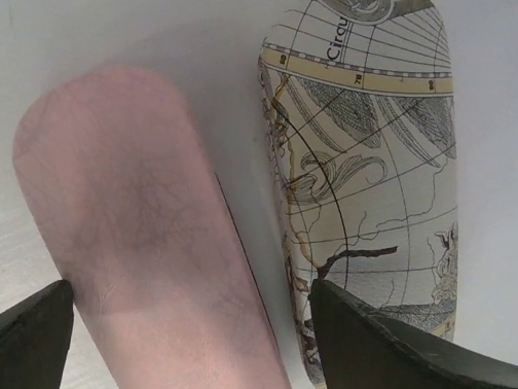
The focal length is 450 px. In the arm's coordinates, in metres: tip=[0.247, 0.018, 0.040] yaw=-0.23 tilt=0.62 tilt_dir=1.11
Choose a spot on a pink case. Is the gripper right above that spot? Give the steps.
Pink case: at (149, 246)
Spot straight below the gripper: (191, 291)
Error right in the picture ≈ -0.013 m
Error up in the picture ≈ 0.015 m
Picture right, in the arm's axes = (cos(yaw), sin(yaw)) = (cos(-0.23), sin(-0.23)) = (0.974, -0.228)
Picture up, in the arm's axes = (-sin(yaw), cos(yaw)) = (0.228, 0.974)
Move = error right × picture right + error up × picture up = -0.013 × (0.974, -0.228) + 0.015 × (0.228, 0.974) = (-0.009, 0.018) m
Target = tip + move = (0.247, 0.018) + (-0.009, 0.018) = (0.238, 0.036) m
Length of the move = √((-0.009)² + 0.018²) = 0.02012 m
Lined up (within 0.02 m)? 0.02012 ≥ 0.02, so no
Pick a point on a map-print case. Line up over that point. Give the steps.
Map-print case: at (374, 175)
Spot straight below the gripper: (191, 291)
Error right in the picture ≈ 0.059 m
Error up in the picture ≈ 0.038 m
Picture right, in the arm's axes = (cos(yaw), sin(yaw)) = (cos(-0.23), sin(-0.23)) = (0.974, -0.228)
Picture up, in the arm's axes = (-sin(yaw), cos(yaw)) = (0.228, 0.974)
Move = error right × picture right + error up × picture up = 0.059 × (0.974, -0.228) + 0.038 × (0.228, 0.974) = (0.066, 0.024) m
Target = tip + move = (0.247, 0.018) + (0.066, 0.024) = (0.313, 0.042) m
Length of the move = √(0.066² + 0.024²) = 0.070 m
Lined up before moving (within 0.02 m)? 0.070 ≥ 0.02, so no
